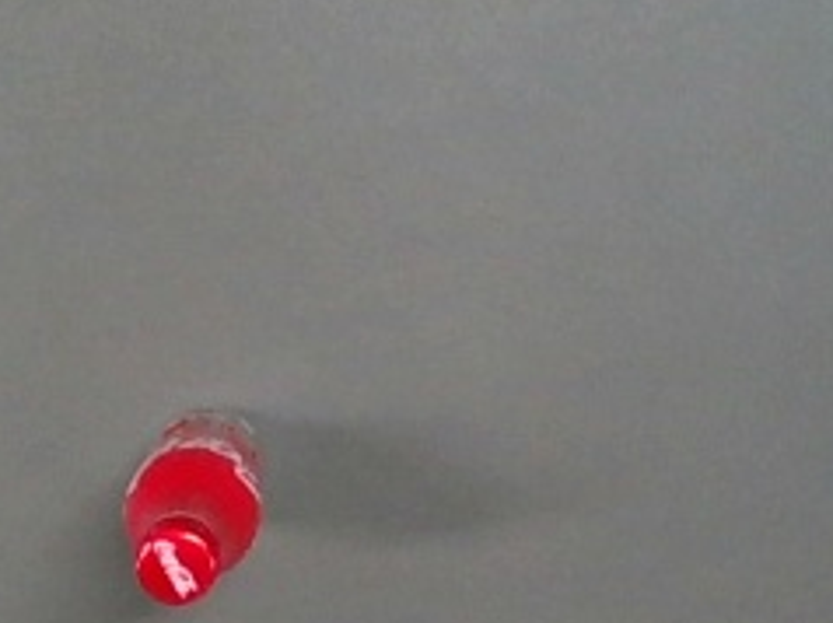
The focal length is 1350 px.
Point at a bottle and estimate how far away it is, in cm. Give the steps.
Pixel: (190, 498)
Endpoints: (124, 509), (260, 509)
Apparent size = 260 - 124 = 136 px
Physical size ≈ 5.2 cm
Distance = focal length × physical size / apparent size = 1350 × 5.2 / 136 = 51.6 cm
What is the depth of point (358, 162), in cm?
59.6
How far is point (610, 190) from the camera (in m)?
0.601
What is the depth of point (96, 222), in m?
0.598
